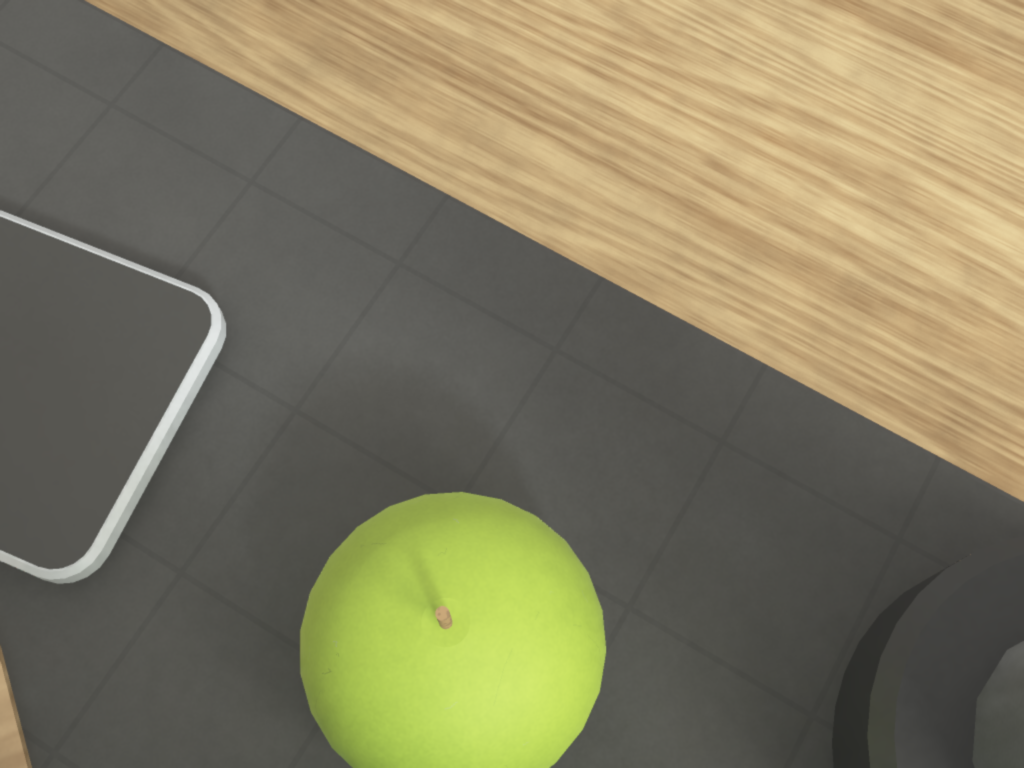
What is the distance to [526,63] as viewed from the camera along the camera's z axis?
1119 millimetres

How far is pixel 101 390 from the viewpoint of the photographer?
0.273 metres

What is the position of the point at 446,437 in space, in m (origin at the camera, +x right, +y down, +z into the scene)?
(-0.016, 0.013, 0.280)

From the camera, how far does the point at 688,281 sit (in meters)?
1.036

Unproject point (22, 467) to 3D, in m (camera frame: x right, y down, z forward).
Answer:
(-0.114, 0.019, 0.266)

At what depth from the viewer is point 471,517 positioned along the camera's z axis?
0.727 ft

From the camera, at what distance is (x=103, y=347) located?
0.277 metres

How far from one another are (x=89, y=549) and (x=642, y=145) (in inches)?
35.24

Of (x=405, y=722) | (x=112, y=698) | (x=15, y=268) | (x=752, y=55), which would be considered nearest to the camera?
(x=405, y=722)

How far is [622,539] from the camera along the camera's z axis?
0.271 m

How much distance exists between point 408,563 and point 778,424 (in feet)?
0.364

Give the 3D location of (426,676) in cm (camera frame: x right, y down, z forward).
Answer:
(-1.5, 5.2, 20.5)

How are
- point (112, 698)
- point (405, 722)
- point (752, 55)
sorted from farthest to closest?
point (752, 55) > point (112, 698) > point (405, 722)

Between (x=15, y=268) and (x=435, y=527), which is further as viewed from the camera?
(x=15, y=268)

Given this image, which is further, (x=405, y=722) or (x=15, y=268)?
(x=15, y=268)

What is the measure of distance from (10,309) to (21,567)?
0.064 metres

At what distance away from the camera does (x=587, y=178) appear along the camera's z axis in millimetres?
1074

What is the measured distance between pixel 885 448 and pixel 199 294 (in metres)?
0.172

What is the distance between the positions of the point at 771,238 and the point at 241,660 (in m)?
0.868

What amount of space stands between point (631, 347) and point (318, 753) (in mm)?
122

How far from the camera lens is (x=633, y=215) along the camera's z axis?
1060mm

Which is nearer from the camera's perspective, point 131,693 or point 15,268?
point 131,693

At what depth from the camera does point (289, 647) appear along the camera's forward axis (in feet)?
0.860
